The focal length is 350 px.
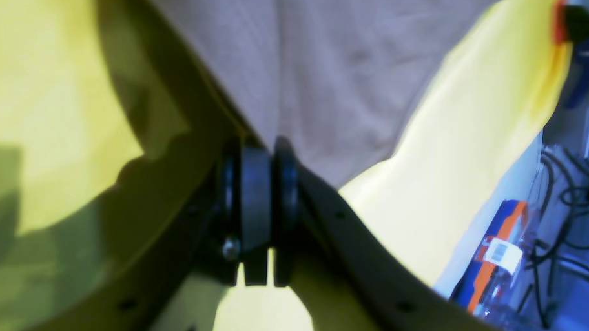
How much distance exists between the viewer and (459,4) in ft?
0.863

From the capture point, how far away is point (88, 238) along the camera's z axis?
12.6 centimetres

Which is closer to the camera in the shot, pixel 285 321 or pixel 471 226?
pixel 285 321

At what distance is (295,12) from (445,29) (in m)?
0.147

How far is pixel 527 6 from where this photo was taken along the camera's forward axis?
41.1 cm

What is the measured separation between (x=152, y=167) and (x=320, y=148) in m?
0.092

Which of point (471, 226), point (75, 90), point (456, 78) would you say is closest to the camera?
point (75, 90)

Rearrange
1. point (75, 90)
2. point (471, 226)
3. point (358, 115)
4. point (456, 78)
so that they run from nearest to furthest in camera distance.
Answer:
1. point (75, 90)
2. point (358, 115)
3. point (456, 78)
4. point (471, 226)

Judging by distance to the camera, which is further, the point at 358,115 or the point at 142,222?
the point at 358,115

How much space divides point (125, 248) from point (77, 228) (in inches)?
0.73

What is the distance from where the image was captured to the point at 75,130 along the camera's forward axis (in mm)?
116

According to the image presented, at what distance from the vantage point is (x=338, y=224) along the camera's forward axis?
0.081 metres

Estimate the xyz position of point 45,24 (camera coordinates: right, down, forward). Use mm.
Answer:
(-77, -44, 104)

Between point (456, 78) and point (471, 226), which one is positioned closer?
point (456, 78)

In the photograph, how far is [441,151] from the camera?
0.339 m

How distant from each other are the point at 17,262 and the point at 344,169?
0.530ft

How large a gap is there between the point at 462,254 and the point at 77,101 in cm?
46.0

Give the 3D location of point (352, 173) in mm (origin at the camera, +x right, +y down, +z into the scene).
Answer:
(35, 5, 220)

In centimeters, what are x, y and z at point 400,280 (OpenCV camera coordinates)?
(1.9, 2.1, 6.5)

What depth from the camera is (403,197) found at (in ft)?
1.006

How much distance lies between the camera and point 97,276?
130 mm

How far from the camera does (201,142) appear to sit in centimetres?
14.1

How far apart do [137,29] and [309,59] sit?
8.0cm
